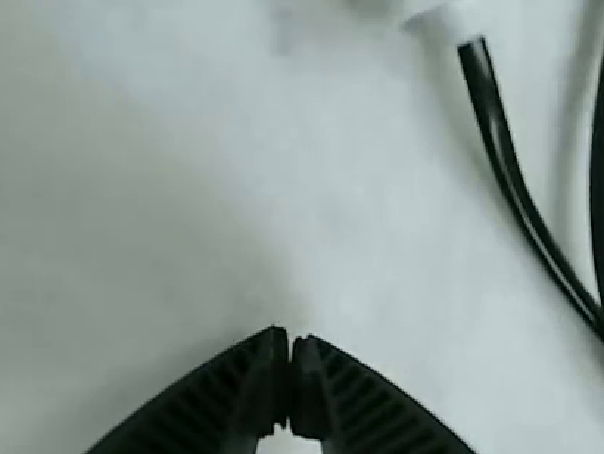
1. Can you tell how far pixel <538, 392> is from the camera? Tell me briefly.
Looks like 14.9 centimetres.
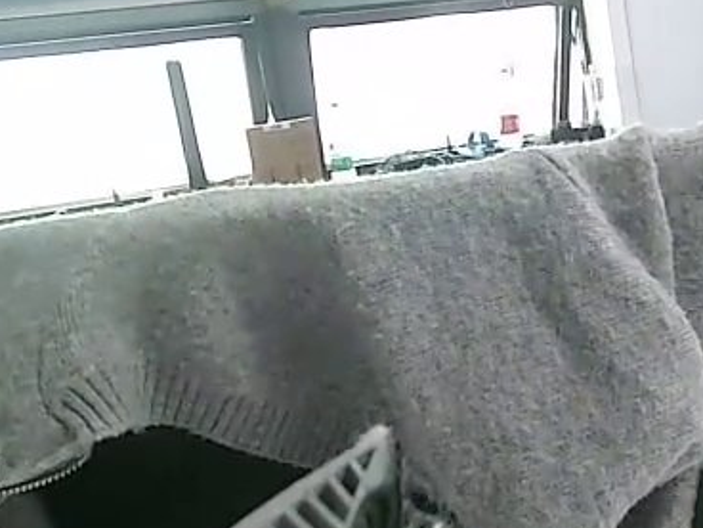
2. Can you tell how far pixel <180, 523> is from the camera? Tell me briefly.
Looks like 51.3 centimetres.
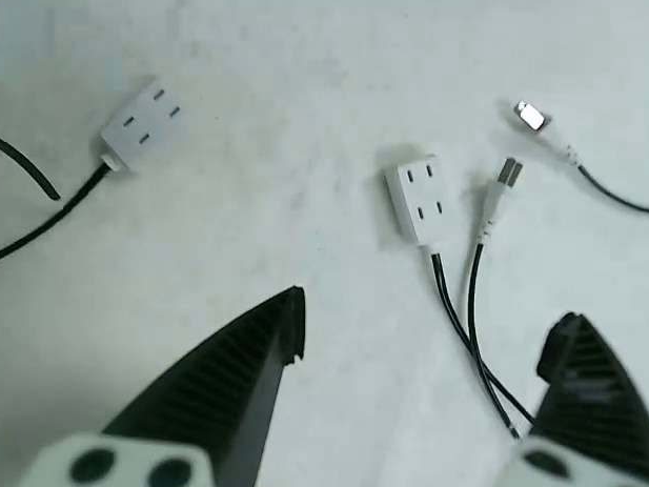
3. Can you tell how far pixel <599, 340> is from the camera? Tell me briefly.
Looks like 10.8 centimetres.
